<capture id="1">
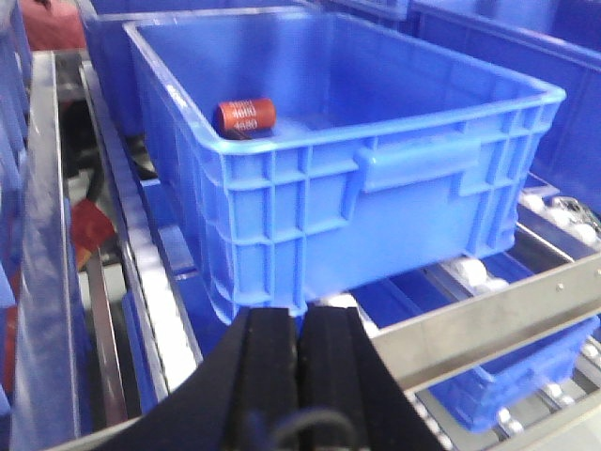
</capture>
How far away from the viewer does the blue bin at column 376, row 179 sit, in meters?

Close to 0.342 m.

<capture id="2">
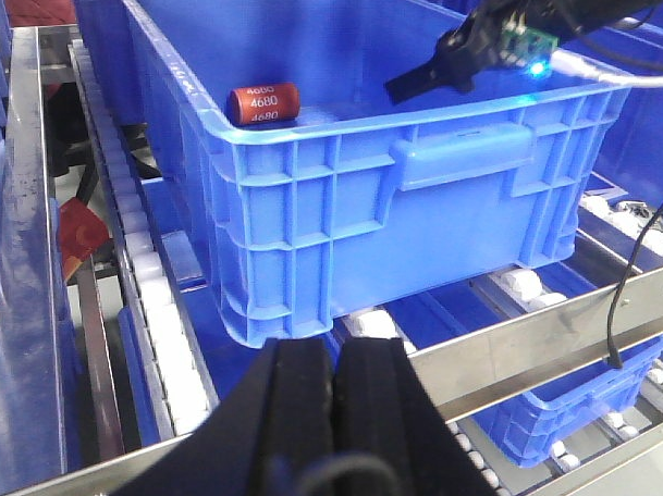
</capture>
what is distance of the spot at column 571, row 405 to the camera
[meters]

It's roughly 0.843 m from the lens.

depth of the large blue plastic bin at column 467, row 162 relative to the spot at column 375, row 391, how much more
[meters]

The large blue plastic bin at column 467, row 162 sits 0.263 m further back.

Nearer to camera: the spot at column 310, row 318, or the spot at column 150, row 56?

The spot at column 310, row 318, by the look of it.

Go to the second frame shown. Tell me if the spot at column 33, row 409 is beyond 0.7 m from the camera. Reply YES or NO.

NO

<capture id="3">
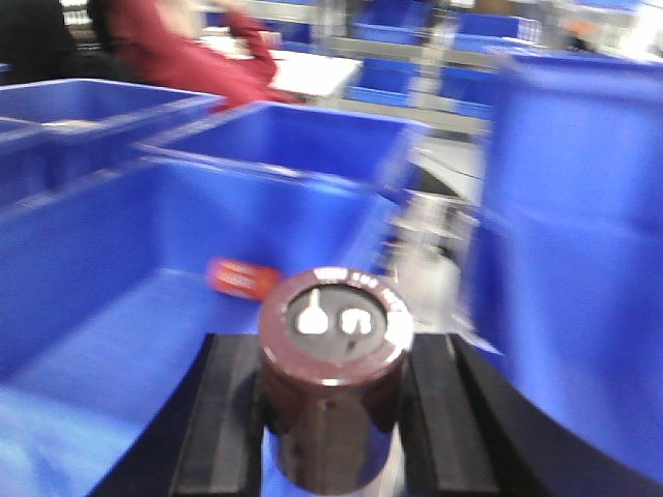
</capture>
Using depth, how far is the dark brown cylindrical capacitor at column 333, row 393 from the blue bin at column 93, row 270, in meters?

It's about 0.528 m.

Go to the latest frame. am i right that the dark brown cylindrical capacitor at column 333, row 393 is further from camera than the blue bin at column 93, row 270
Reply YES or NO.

NO

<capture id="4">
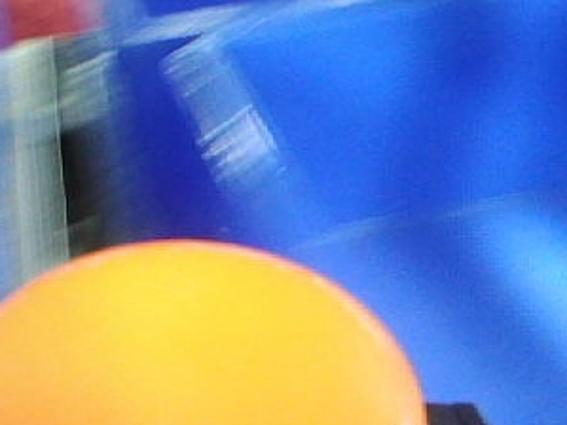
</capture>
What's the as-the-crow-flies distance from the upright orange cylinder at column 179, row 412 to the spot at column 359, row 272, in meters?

Around 0.541 m, point to point.

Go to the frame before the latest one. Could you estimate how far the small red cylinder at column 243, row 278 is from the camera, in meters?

Close to 0.628 m.

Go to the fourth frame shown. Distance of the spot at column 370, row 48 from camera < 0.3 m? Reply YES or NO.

NO

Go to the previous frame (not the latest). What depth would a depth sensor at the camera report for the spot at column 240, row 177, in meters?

Roughly 0.622 m.

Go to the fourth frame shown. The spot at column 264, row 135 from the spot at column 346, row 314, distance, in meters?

Close to 0.498 m.

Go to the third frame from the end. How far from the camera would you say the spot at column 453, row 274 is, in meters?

Roughly 0.442 m.

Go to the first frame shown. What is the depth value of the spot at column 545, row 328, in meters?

Roughly 0.470 m.

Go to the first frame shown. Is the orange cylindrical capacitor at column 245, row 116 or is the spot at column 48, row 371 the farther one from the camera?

The orange cylindrical capacitor at column 245, row 116 lies farther out.

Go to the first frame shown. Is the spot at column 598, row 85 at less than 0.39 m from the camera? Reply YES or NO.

NO

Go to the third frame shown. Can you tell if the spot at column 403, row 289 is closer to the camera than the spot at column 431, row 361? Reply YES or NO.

NO

